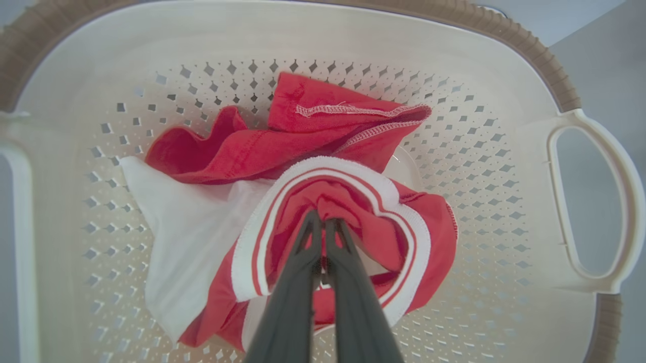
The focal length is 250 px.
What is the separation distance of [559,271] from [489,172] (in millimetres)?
77

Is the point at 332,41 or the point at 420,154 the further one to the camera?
the point at 420,154

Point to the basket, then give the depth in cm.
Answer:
(303,36), 14.3 cm

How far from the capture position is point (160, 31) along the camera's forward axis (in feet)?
0.394

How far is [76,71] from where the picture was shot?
117mm

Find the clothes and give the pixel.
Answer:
(312, 131)

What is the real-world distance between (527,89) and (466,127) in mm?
45

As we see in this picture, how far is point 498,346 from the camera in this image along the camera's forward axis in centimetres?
16.1

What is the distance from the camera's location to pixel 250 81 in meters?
0.165

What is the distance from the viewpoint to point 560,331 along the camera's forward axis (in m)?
0.139

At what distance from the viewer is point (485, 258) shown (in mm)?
185

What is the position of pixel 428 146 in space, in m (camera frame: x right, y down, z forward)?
(0.094, -0.044, 0.218)

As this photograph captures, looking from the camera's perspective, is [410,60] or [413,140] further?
[413,140]

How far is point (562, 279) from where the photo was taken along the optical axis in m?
0.146

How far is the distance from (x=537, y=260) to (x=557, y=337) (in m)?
0.046

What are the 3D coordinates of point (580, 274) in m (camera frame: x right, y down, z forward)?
(0.153, 0.047, 0.139)

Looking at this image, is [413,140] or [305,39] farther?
[413,140]

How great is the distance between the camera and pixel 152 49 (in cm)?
12.8

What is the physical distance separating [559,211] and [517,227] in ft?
0.086
